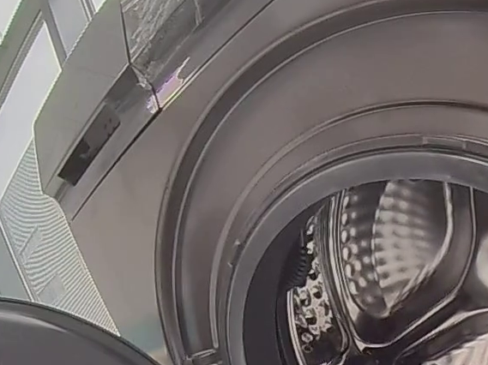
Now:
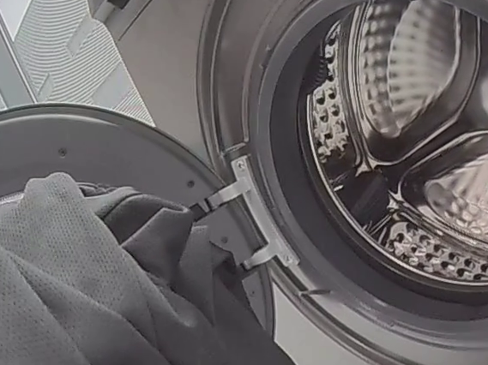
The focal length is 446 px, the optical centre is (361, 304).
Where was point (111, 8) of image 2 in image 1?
[62, 183]
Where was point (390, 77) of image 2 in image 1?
[375, 250]
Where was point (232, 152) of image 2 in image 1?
[200, 358]
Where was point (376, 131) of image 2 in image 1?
[364, 313]
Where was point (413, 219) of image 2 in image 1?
out of view
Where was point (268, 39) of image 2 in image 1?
[238, 231]
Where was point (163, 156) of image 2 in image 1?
out of view
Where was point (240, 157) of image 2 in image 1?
out of view
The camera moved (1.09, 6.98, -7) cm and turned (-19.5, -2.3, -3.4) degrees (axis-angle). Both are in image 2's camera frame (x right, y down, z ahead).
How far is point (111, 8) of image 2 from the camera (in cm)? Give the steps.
In image 1: (62, 183)
Lens distortion: too large to triangulate
Depth by eye ≈ 38.8 cm
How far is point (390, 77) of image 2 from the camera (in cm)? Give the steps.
In image 1: (375, 250)
Lens distortion: too large to triangulate
Depth by eye ≈ 61.0 cm
